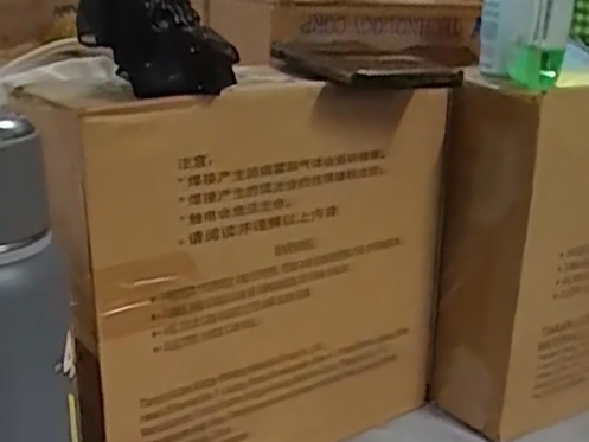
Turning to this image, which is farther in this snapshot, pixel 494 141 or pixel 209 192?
pixel 494 141

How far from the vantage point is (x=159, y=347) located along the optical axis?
1.500ft

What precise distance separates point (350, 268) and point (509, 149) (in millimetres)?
140

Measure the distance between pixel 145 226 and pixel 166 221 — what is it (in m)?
0.013

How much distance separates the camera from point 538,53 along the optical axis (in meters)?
0.529

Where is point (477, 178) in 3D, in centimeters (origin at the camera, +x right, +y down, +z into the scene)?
(13.4, -3.1, 54.9)

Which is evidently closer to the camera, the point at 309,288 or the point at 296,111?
the point at 296,111

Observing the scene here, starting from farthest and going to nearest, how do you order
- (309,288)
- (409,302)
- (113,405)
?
(409,302) → (309,288) → (113,405)

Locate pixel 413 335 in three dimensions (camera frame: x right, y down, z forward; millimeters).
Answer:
(95, 92, 596)

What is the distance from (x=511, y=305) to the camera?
54.9 centimetres

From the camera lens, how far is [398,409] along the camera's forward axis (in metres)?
0.607

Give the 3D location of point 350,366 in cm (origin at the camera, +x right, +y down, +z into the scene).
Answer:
(4.2, 11.1, 56.4)

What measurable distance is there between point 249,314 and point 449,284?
0.607 feet

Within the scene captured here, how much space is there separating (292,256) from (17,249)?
0.690 feet

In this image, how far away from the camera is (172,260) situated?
443 mm

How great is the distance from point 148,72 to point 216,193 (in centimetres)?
8.5

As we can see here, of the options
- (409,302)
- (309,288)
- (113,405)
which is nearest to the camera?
(113,405)

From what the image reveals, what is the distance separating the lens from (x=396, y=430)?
0.594 meters

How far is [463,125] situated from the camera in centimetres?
54.0

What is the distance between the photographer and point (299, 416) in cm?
54.2

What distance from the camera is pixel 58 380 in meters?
0.391

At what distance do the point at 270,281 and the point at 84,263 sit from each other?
0.127 meters

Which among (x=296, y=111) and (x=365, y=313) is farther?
(x=365, y=313)
